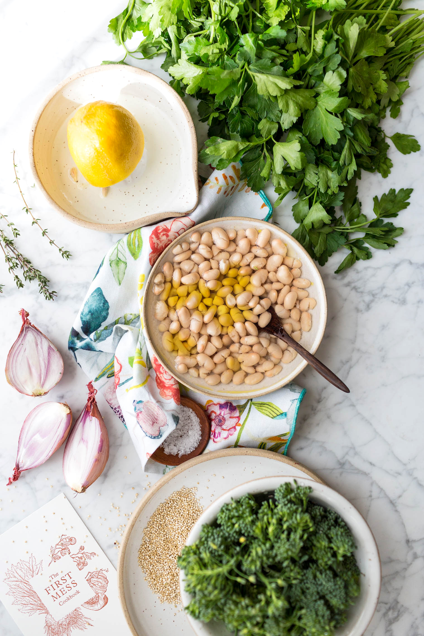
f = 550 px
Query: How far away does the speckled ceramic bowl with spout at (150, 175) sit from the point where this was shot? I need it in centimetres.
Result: 49.4
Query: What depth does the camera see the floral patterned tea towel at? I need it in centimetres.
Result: 49.6
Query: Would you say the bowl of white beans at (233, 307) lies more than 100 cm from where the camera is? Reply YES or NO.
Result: NO.
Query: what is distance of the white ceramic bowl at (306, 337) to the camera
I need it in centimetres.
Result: 48.2
